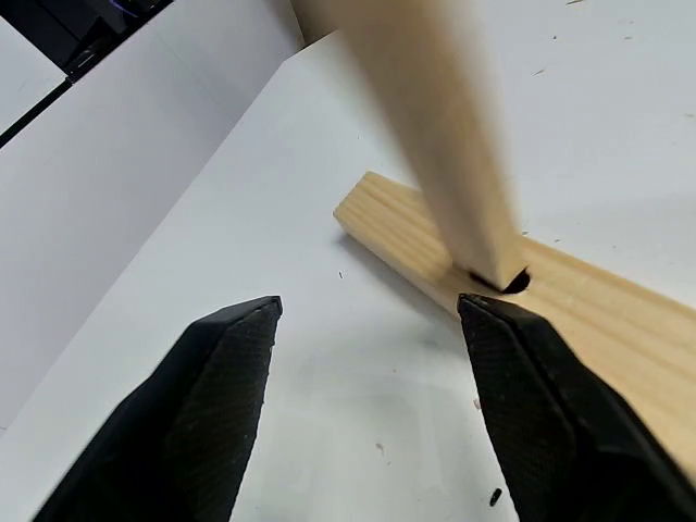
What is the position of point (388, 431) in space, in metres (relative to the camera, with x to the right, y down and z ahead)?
(0.011, 0.057, 0.127)

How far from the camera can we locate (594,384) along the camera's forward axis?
56 mm

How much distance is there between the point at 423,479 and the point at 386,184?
144mm

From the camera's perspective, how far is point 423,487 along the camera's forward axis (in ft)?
0.360

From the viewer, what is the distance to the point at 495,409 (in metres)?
0.078

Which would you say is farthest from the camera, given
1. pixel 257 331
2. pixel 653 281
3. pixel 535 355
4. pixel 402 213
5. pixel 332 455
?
pixel 402 213

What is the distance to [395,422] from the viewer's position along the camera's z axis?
12.7cm

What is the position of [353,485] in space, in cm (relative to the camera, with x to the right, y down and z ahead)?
(-0.2, 7.5, 12.2)

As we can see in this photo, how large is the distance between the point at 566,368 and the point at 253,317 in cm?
6.7

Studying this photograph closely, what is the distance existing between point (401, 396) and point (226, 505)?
0.076 meters

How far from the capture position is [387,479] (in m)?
0.117

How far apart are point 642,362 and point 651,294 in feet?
0.076

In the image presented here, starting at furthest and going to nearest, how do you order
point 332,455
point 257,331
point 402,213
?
point 402,213
point 332,455
point 257,331

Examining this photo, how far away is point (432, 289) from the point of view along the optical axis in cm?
13.5

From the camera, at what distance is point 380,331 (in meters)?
0.155

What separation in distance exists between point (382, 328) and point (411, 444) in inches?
2.04

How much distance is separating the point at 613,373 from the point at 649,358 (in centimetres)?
1.0

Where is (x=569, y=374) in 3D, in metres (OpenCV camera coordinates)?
(0.037, 0.016, 0.058)

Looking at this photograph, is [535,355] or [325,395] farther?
[325,395]

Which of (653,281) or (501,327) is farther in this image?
(653,281)

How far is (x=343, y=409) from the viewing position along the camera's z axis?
0.466 feet

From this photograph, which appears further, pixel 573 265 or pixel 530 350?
pixel 573 265

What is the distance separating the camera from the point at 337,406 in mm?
144
